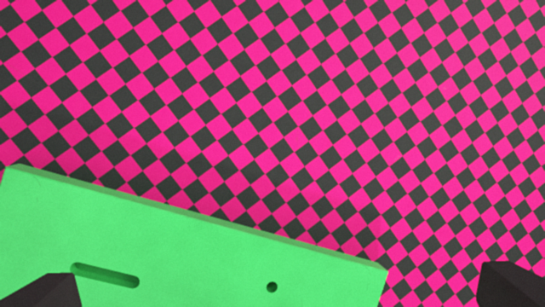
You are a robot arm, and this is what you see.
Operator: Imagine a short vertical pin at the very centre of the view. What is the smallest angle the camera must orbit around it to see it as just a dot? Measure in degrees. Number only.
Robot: 11
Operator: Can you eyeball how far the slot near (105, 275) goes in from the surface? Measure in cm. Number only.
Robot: 0.6
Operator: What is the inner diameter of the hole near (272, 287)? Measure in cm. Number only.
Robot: 0.5
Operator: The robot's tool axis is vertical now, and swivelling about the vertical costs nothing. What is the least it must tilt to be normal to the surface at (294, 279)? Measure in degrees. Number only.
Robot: 0
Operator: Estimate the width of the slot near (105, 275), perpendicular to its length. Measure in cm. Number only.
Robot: 0.6
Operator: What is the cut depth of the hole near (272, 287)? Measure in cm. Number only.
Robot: 0.6
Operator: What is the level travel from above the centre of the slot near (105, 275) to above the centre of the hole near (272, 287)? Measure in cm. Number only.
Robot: 6.9
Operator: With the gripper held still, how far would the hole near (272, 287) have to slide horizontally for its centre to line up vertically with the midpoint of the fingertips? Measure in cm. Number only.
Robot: 3.0
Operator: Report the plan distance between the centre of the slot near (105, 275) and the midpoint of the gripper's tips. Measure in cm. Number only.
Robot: 6.2
